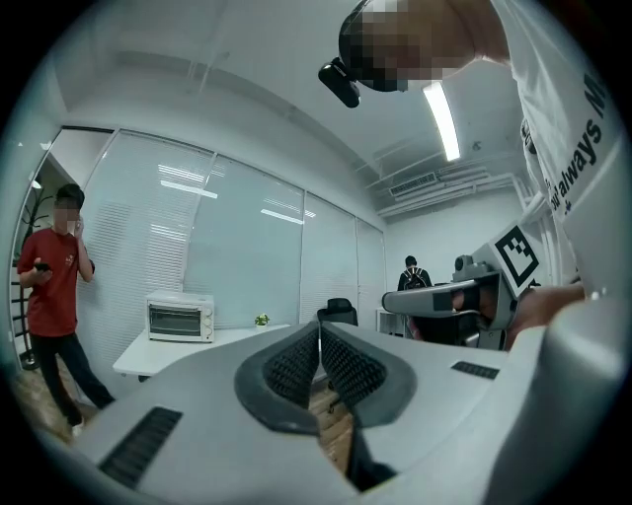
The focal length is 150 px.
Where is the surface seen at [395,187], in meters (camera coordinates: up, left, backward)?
(1.244, -1.543, -2.564)

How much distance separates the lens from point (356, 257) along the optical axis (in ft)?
7.62

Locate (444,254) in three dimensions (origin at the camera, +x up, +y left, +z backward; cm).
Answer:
(-6.9, -252.8, -238.5)

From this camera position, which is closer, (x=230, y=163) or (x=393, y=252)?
(x=230, y=163)

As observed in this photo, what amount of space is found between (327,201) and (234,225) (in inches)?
51.73

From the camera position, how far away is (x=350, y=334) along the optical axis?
0.09m

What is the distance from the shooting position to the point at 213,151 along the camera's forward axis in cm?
107.4

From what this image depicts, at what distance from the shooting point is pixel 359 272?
7.636ft

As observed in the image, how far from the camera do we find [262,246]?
1328 millimetres

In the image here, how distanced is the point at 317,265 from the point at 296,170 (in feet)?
4.07

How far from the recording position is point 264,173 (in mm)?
1437

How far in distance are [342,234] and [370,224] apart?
1010 mm

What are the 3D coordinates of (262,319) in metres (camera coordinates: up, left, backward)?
(-0.533, 0.424, -1.070)

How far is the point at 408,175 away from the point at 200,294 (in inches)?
150.82

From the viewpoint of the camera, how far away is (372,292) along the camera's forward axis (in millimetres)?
2515

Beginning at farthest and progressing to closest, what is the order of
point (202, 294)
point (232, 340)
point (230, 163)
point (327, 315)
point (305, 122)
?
1. point (305, 122)
2. point (327, 315)
3. point (230, 163)
4. point (202, 294)
5. point (232, 340)

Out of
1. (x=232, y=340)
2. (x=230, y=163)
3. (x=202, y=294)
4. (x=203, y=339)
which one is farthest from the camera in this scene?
(x=230, y=163)

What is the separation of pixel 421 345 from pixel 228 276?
1.29m

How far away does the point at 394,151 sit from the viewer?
2.02 meters

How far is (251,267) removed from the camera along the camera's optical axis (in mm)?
1230

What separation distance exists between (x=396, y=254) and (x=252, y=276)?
298.7 cm

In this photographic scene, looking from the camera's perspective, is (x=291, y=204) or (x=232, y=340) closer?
(x=232, y=340)

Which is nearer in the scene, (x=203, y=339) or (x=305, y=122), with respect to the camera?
(x=203, y=339)
